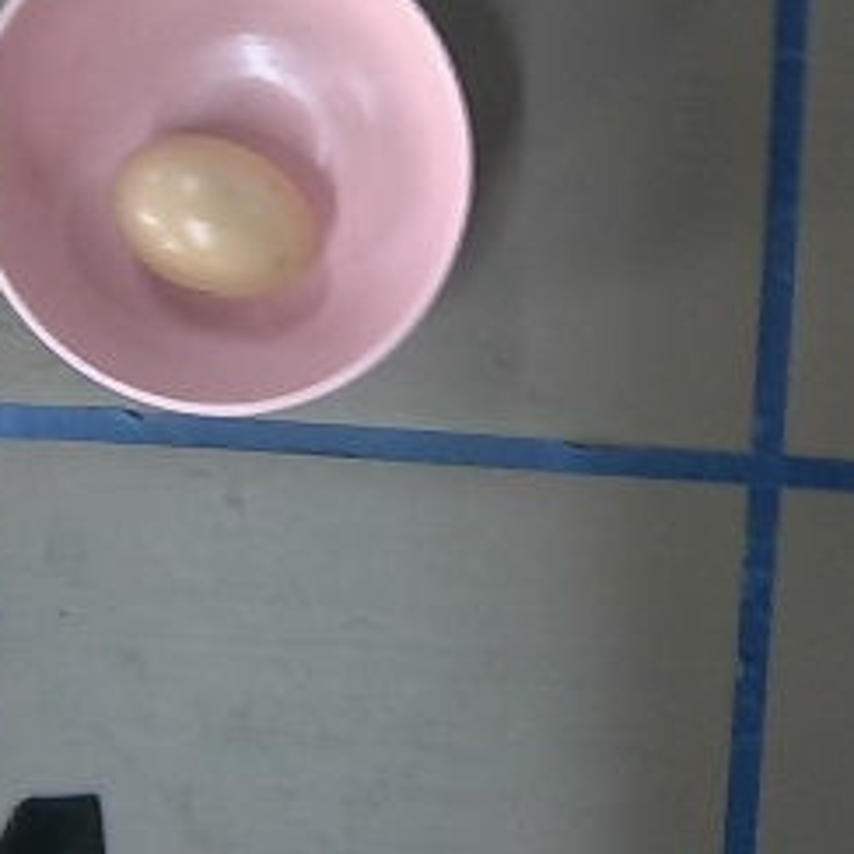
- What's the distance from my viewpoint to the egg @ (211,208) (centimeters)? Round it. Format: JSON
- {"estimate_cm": 45}
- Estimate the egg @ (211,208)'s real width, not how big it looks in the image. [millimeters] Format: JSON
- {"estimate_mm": 43}
